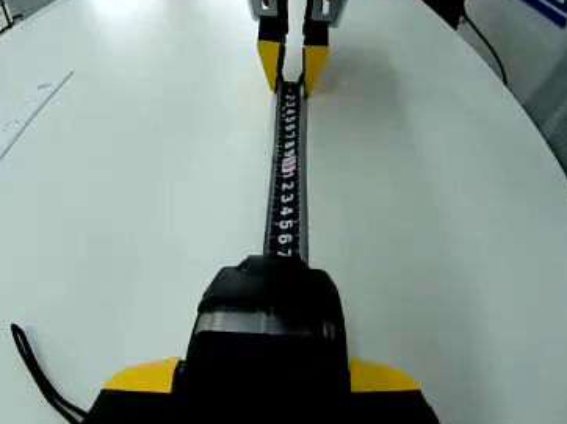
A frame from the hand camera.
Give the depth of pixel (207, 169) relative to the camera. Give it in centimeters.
Roughly 22.6 centimetres from the viewpoint.
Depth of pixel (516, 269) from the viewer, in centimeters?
I'd estimate 17.5 centimetres.
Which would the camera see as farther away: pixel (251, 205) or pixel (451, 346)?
Pixel (251, 205) is the farther one.
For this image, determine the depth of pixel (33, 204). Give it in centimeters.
Approximately 20.6 centimetres.
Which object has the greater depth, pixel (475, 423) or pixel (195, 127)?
Pixel (195, 127) is more distant.
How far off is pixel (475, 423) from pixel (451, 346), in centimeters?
I'd say 4.6 centimetres.
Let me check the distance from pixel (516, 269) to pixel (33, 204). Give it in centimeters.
Estimated: 35.2 centimetres.
